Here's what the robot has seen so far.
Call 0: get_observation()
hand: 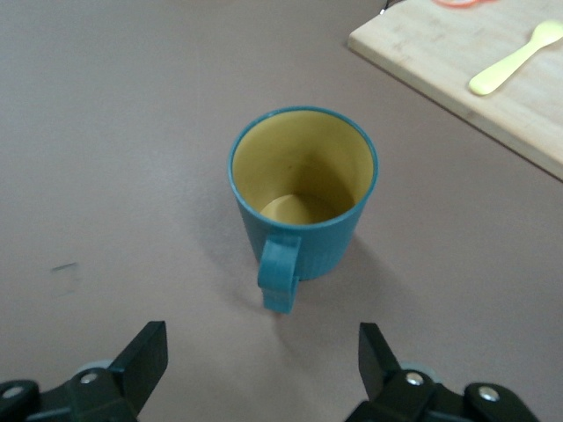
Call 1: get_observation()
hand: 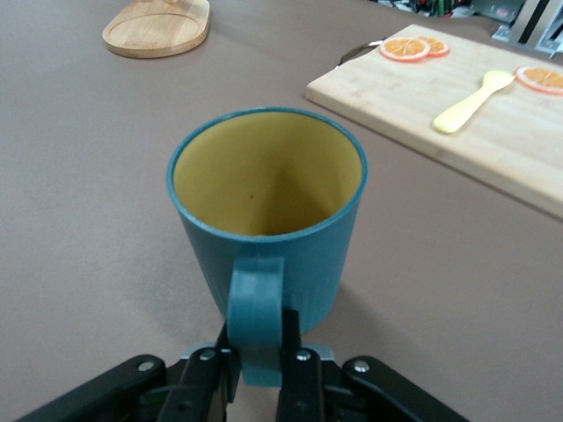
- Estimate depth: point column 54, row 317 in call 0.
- 24.1 cm
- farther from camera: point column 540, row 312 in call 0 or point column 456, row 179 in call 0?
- point column 456, row 179 in call 0
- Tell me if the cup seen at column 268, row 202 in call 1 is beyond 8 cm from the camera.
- yes
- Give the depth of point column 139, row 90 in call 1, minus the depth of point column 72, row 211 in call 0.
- 9.6 cm
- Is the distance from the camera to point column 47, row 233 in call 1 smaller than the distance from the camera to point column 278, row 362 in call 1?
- no
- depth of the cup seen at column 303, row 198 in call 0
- 28.0 cm
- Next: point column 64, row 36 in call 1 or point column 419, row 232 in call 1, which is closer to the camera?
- point column 419, row 232 in call 1
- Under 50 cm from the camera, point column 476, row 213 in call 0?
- yes
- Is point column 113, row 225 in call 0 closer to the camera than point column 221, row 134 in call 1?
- no
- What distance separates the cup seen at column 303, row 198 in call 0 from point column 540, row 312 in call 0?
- 18.8 cm
